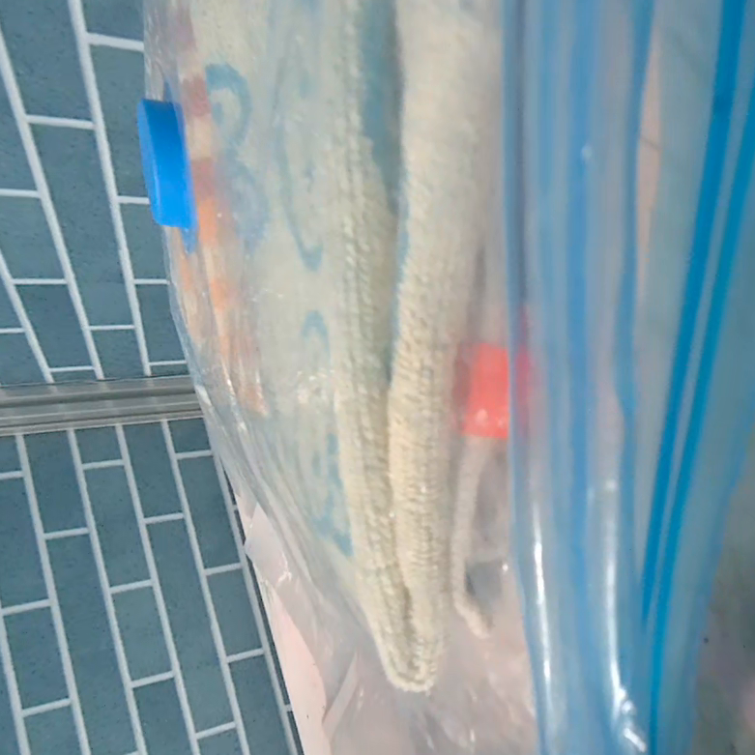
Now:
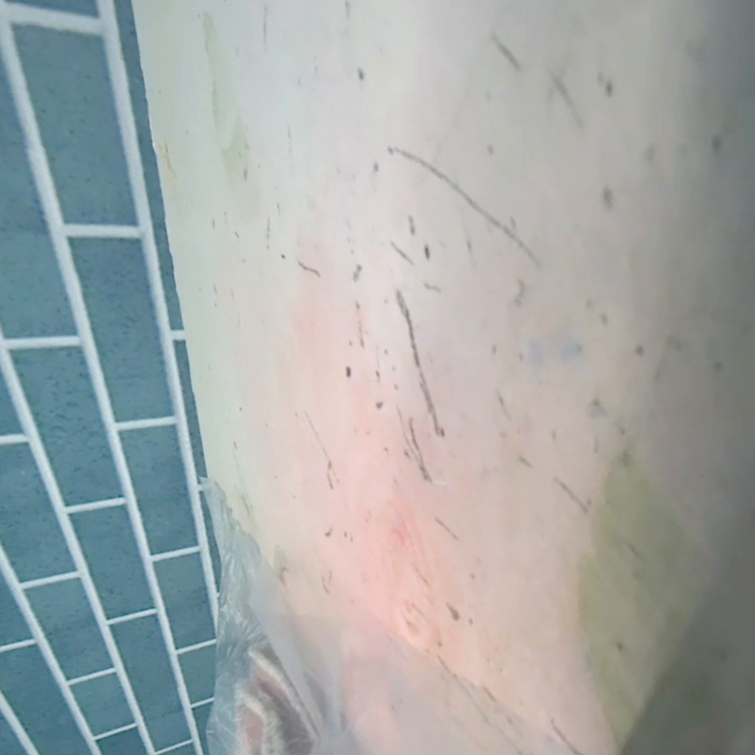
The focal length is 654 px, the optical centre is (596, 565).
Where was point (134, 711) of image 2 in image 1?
[64, 263]
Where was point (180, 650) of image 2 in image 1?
[123, 198]
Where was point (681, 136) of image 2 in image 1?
out of view
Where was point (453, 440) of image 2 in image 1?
out of view
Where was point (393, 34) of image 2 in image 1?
out of view
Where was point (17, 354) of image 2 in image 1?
out of view
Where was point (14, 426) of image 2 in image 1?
out of view
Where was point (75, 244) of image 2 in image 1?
out of view
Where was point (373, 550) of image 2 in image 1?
out of view
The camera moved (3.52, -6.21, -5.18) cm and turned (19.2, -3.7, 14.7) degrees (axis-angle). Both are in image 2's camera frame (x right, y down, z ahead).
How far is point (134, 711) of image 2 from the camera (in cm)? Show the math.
In image 1: (64, 263)
Lens distortion: small, but non-square pixels can throw off triangulation
Depth ≈ 66.6 cm
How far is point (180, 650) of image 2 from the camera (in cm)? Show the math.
In image 1: (123, 198)
Lens distortion: small, but non-square pixels can throw off triangulation
Depth ≈ 63.8 cm
